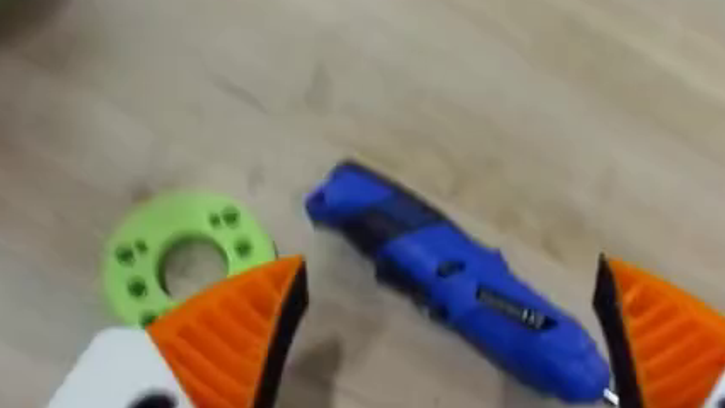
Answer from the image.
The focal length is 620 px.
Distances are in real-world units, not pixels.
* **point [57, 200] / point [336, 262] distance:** 15.5 centimeters
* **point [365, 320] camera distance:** 35.5 centimeters
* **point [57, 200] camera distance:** 36.4 centimeters
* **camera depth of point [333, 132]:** 38.4 centimeters
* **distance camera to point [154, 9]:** 39.6 centimeters
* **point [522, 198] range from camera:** 37.9 centimeters
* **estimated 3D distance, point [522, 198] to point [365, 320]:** 12.2 centimeters
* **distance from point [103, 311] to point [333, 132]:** 16.1 centimeters
